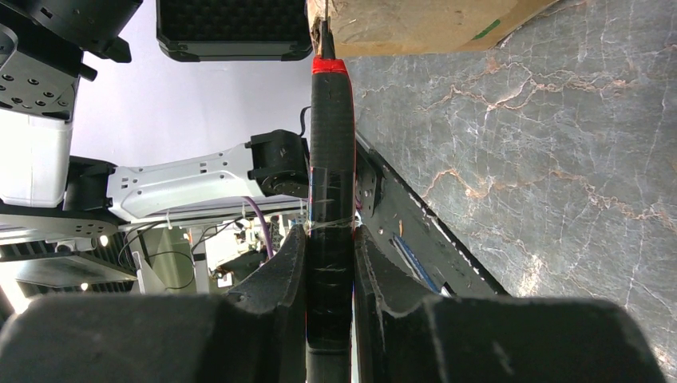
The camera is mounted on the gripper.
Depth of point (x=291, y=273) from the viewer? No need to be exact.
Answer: 9 cm
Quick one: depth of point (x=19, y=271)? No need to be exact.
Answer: 70 cm
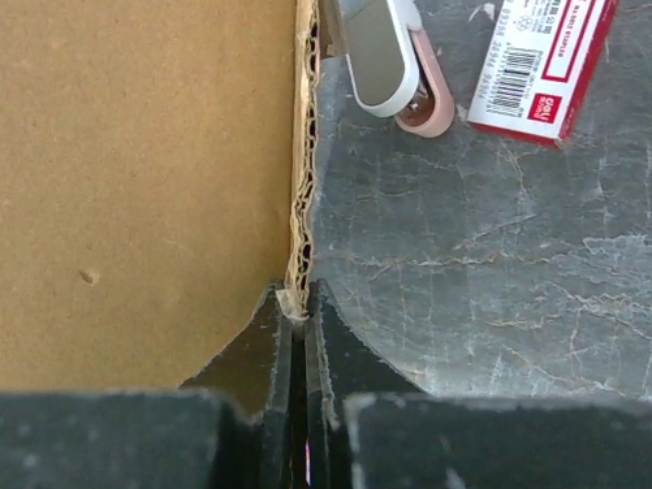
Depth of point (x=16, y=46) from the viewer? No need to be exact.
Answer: 11 cm
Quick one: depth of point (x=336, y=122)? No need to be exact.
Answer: 28 cm
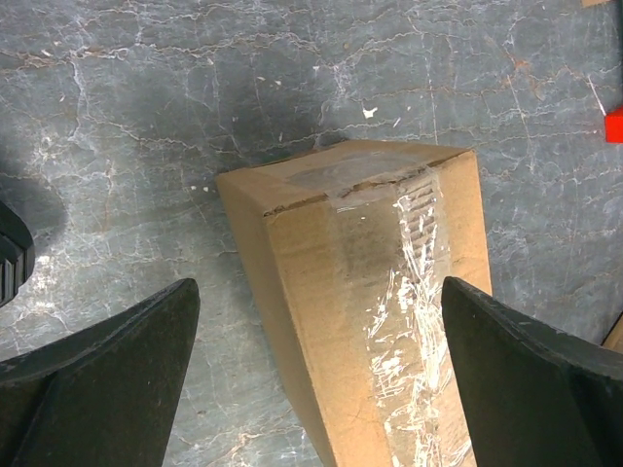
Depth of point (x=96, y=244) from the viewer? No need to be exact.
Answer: 24 cm
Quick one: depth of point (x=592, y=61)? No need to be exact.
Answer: 34 cm
